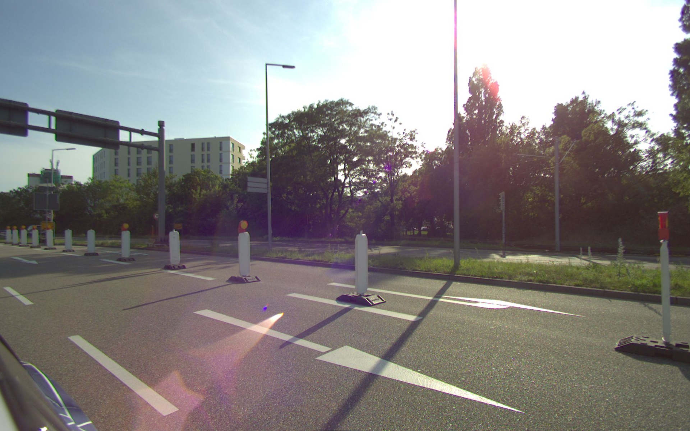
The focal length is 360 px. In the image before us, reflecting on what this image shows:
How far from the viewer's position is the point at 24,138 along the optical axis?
16395 millimetres

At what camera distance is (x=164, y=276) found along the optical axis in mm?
9983

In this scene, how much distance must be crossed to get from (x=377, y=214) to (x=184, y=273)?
66.2 ft

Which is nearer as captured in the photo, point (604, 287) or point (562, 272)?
point (604, 287)

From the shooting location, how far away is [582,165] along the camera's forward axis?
28.5 metres

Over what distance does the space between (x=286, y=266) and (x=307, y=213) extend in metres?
20.3

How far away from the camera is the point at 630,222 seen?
25.3 meters

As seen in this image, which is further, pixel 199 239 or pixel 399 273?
pixel 199 239

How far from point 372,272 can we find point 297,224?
29.3m

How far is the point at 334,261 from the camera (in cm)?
1168

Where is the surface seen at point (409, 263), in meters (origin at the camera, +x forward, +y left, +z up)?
(10.26, -2.01, -1.36)

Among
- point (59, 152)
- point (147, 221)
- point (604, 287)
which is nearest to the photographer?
point (604, 287)

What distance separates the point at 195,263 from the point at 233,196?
106 ft

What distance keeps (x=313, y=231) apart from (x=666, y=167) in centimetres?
3085

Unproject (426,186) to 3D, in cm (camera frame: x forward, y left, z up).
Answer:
(4692, -1141, 350)

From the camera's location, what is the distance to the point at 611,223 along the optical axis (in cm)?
2616

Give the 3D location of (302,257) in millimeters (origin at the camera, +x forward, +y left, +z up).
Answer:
(13069, 1348, -1527)

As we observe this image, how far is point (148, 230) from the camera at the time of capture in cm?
4664

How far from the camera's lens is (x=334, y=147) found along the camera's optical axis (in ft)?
97.0

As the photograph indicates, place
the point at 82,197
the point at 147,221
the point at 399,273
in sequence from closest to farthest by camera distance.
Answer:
the point at 399,273 < the point at 147,221 < the point at 82,197

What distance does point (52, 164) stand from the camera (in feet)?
108

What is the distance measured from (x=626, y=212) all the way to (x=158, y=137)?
3252 centimetres

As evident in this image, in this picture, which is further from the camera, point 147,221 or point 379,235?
point 147,221
